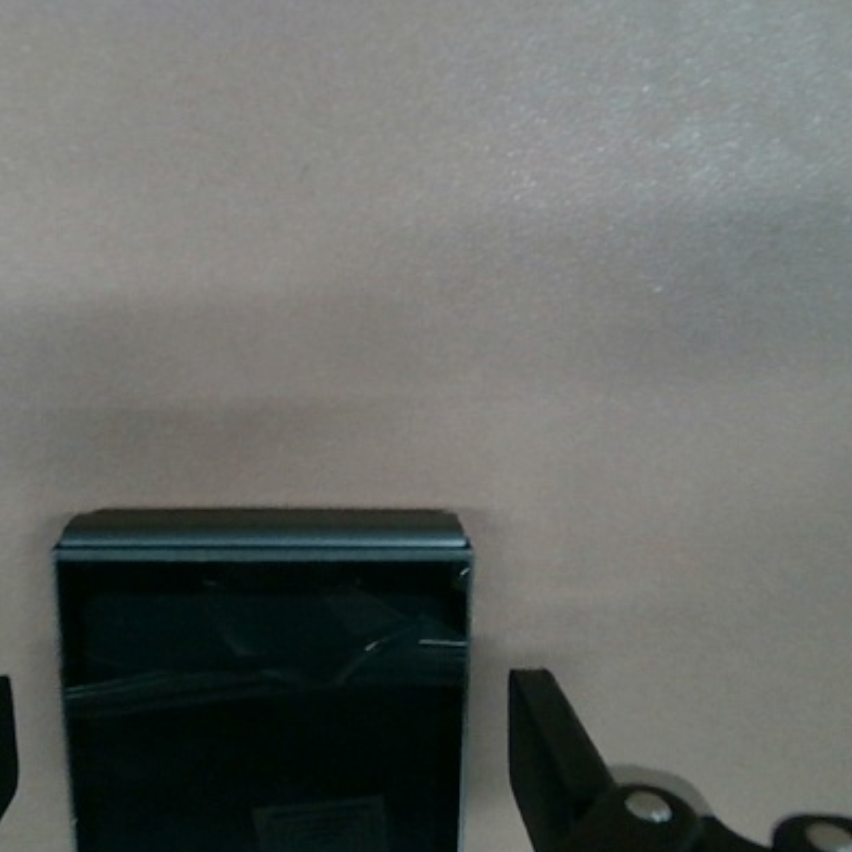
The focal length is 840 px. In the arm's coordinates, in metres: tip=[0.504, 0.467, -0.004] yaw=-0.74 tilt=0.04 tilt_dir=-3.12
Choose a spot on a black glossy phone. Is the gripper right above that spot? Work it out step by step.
Black glossy phone: pixel (263, 694)
Going straight down, the gripper lands at: (262, 688)
Offset right in the image ≈ 0.002 m
Offset up in the image ≈ 0.006 m
Image right, in the arm's axes = (cos(yaw), sin(yaw)) = (cos(-0.74), sin(-0.74)) = (0.738, -0.674)
Image up, in the arm's axes = (-sin(yaw), cos(yaw)) = (0.674, 0.738)
Move = offset right * image right + offset up * image up = 0.002 * (0.738, -0.674) + 0.006 * (0.674, 0.738) = (0.006, 0.003) m
New position = tip + move = (0.504, 0.467) + (0.006, 0.003) = (0.510, 0.470) m
Length of the move = sqrt(0.006^2 + 0.003^2) = 0.007 m
Lined up (within 0.02 m)? 0.007 < 0.02, so yes
